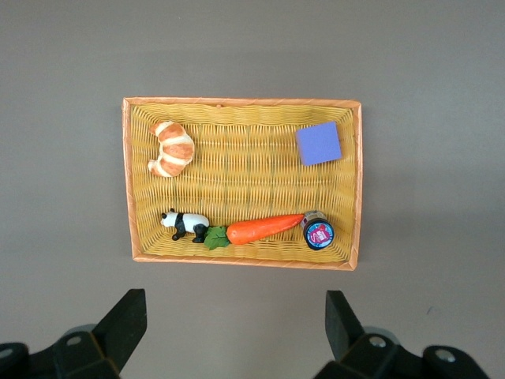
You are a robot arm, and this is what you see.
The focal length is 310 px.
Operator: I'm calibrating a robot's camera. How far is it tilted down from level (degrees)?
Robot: 83
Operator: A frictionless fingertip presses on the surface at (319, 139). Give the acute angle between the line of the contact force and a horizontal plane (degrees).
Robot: 87
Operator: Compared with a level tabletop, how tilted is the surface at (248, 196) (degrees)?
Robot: 2
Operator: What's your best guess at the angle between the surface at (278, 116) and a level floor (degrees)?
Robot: 64
